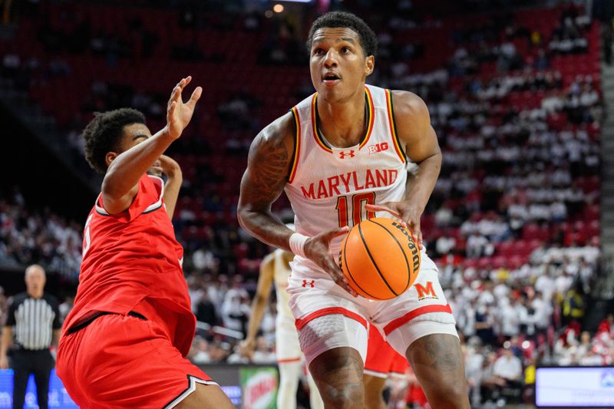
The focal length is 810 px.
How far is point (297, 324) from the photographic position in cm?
416

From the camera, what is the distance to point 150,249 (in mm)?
3783

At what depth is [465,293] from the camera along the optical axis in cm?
1658

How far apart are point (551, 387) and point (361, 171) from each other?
22.8 ft

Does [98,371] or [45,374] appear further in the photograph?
[45,374]

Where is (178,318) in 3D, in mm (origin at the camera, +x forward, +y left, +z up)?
(3916, 620, -548)

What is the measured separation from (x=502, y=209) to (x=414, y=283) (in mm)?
16873

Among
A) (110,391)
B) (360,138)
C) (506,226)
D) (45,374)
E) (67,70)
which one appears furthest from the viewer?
(67,70)

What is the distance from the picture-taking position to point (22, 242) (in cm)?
1661

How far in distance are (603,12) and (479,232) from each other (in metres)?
5.93

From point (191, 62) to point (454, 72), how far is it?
8.28 m

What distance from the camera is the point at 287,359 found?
25.7 ft

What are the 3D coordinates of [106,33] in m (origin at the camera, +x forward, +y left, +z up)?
(24.67, 6.10, 5.20)

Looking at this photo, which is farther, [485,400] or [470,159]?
[470,159]

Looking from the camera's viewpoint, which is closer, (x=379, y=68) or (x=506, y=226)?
(x=506, y=226)

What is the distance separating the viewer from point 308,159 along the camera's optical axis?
4086mm

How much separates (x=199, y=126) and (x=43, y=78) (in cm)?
450

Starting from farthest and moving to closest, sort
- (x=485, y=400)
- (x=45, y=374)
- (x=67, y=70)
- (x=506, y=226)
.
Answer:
(x=67, y=70), (x=506, y=226), (x=485, y=400), (x=45, y=374)

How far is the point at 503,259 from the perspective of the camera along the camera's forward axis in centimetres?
1859

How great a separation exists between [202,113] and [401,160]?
20.5 m

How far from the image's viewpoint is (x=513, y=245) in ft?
63.1

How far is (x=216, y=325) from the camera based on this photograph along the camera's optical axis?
17.2 meters

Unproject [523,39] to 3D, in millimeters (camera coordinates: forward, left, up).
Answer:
(25203, -6703, 5120)
